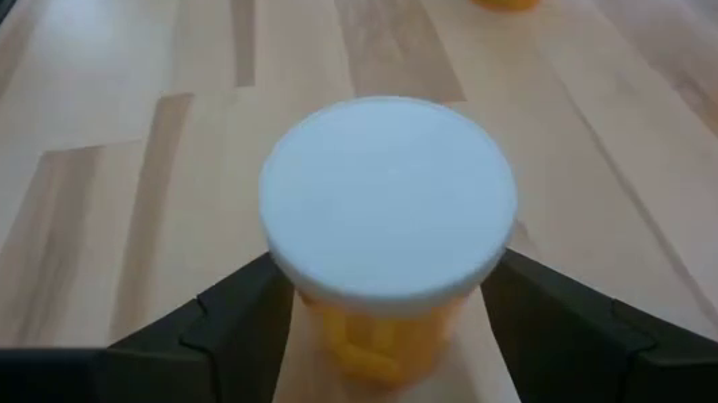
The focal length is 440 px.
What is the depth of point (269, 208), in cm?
7.3
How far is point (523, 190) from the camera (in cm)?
15.4
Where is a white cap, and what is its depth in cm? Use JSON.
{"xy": [388, 187], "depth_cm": 7.4}
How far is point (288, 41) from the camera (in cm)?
21.8
